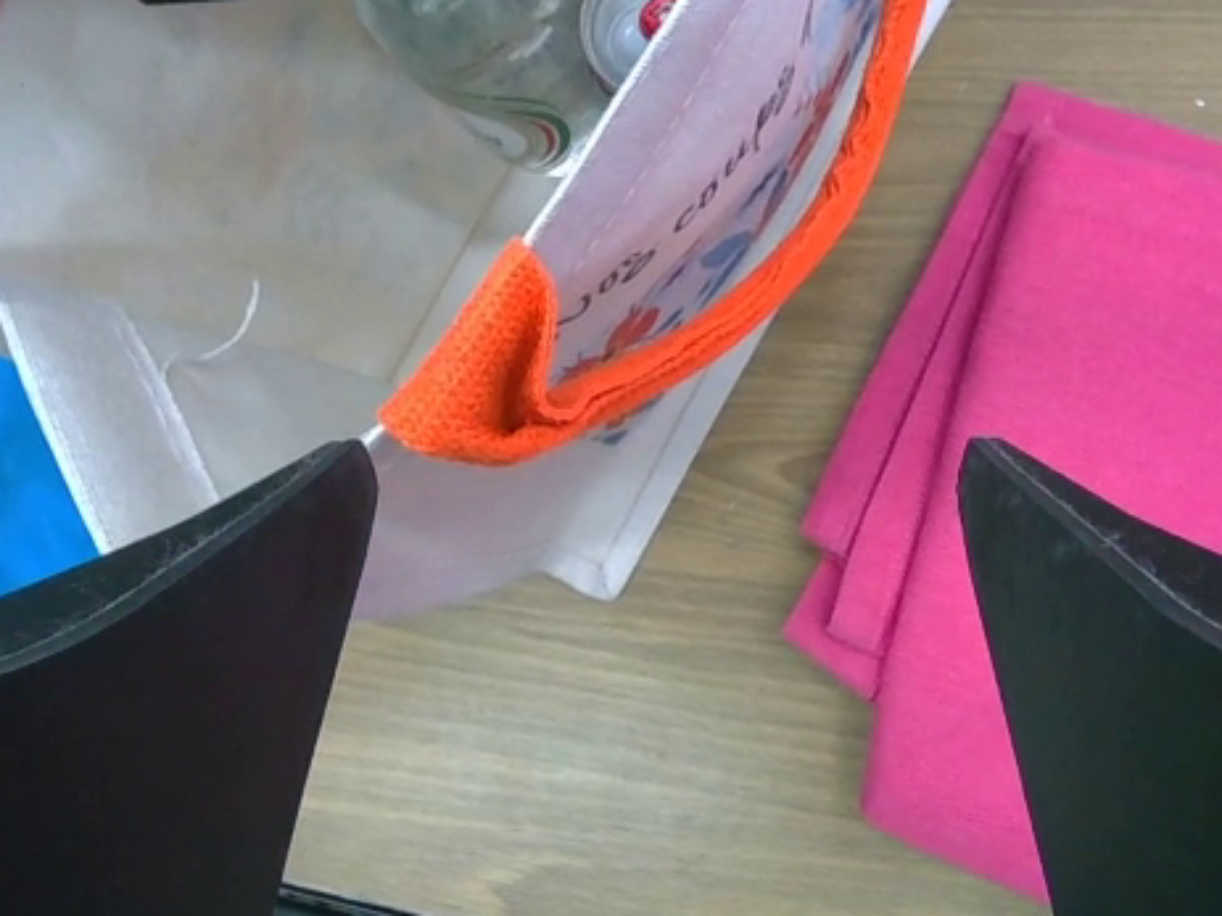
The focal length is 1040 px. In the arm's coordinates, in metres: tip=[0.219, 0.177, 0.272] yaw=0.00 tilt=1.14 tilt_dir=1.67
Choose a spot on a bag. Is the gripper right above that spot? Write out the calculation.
Bag: at (204, 212)
Where the gripper would land: (826, 548)
Gap right in the image ~ -0.172 m
Gap up in the image ~ 0.098 m
Image right, in the arm's axes = (cos(yaw), sin(yaw)) = (cos(0.00), sin(0.00)) = (1.000, 0.000)
Image up, in the arm's axes = (-sin(yaw), cos(yaw)) = (0.000, 1.000)
Move = gap right * image right + gap up * image up = -0.172 * (1.000, 0.000) + 0.098 * (0.000, 1.000) = (-0.172, 0.098) m
New position = tip + move = (0.219, 0.177) + (-0.172, 0.098) = (0.047, 0.275) m
Distance to move = sqrt((-0.172)**2 + 0.098**2) = 0.198 m
Lined up (within 0.02 m)? 0.198 >= 0.02, so no
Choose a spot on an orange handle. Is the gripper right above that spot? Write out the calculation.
Orange handle: at (486, 405)
Where the gripper would land: (826, 548)
Gap right in the image ~ -0.035 m
Gap up in the image ~ 0.014 m
Image right, in the arm's axes = (cos(yaw), sin(yaw)) = (cos(0.00), sin(0.00)) = (1.000, 0.000)
Image up, in the arm's axes = (-sin(yaw), cos(yaw)) = (0.000, 1.000)
Move = gap right * image right + gap up * image up = -0.035 * (1.000, 0.000) + 0.014 * (0.000, 1.000) = (-0.035, 0.014) m
New position = tip + move = (0.219, 0.177) + (-0.035, 0.014) = (0.184, 0.191) m
Distance to move = sqrt((-0.035)**2 + 0.014**2) = 0.038 m
Lined up (within 0.02 m)? 0.038 >= 0.02, so no
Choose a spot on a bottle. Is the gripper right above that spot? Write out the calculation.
Bottle: at (473, 19)
Where the gripper would land: (826, 548)
Gap right in the image ~ -0.082 m
Gap up in the image ~ 0.145 m
Image right, in the arm's axes = (cos(yaw), sin(yaw)) = (cos(0.00), sin(0.00)) = (1.000, 0.000)
Image up, in the arm's axes = (-sin(yaw), cos(yaw)) = (0.000, 1.000)
Move = gap right * image right + gap up * image up = -0.082 * (1.000, 0.000) + 0.145 * (0.000, 1.000) = (-0.082, 0.145) m
New position = tip + move = (0.219, 0.177) + (-0.082, 0.145) = (0.137, 0.322) m
Distance to move = sqrt((-0.082)**2 + 0.145**2) = 0.167 m
Lined up (within 0.02 m)? 0.167 >= 0.02, so no
